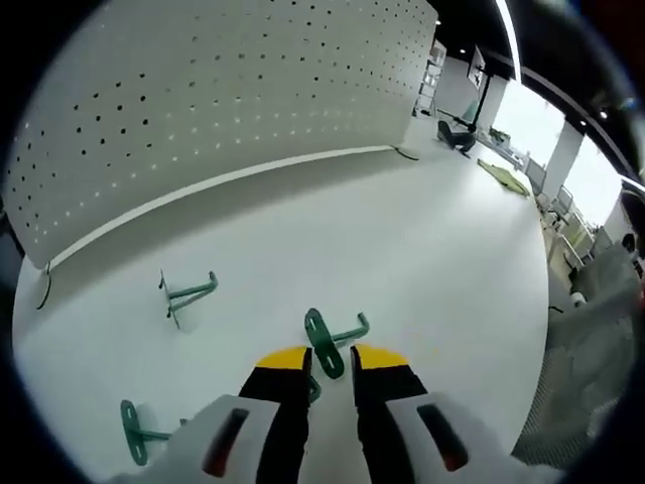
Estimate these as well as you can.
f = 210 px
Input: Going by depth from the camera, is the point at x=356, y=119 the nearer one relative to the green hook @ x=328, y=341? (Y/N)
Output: N
